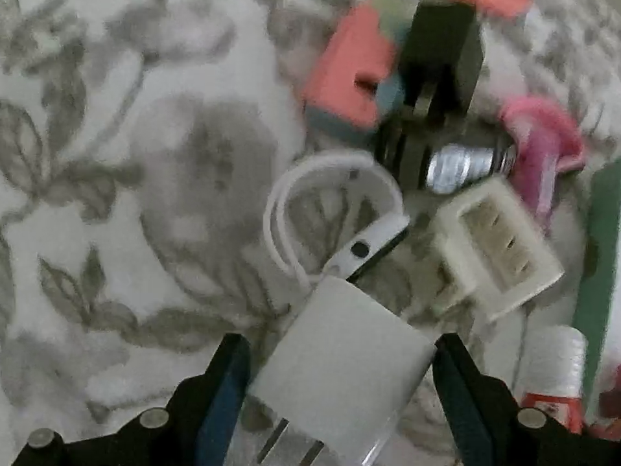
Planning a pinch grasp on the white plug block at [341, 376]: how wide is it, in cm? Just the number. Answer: 4.0
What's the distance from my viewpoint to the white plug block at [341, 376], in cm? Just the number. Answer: 10.5
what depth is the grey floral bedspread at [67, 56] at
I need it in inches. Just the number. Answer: 5.7
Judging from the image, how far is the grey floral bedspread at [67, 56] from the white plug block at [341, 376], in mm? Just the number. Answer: 188
